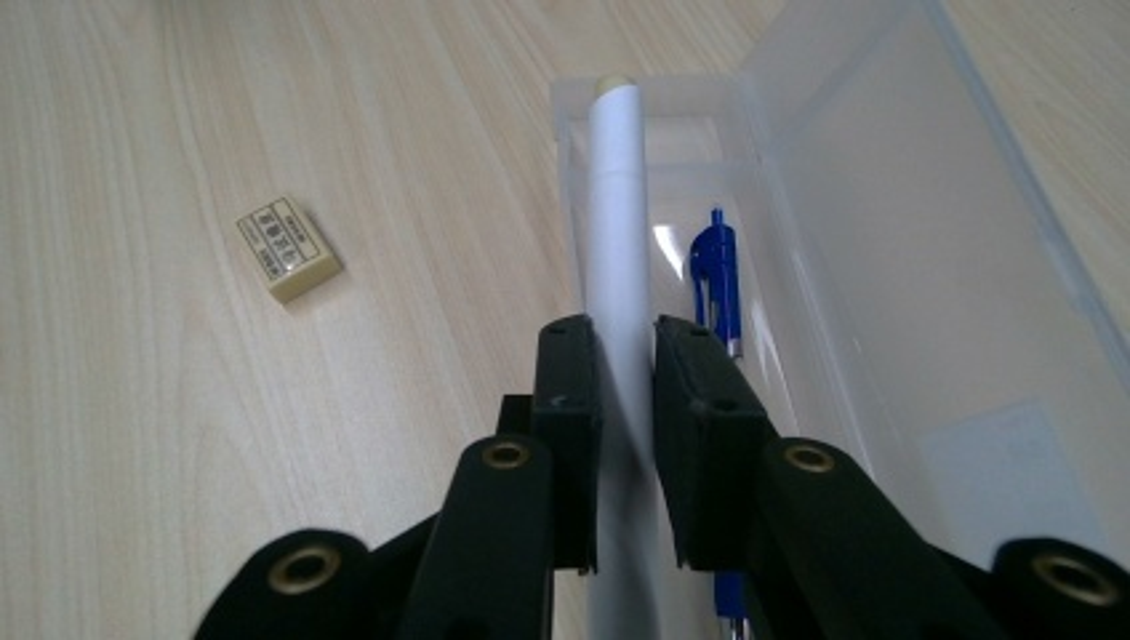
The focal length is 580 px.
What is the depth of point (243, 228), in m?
0.192
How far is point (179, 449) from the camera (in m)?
0.174
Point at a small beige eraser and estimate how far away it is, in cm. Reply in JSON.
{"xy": [297, 260], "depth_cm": 18.8}
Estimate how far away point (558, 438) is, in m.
0.070
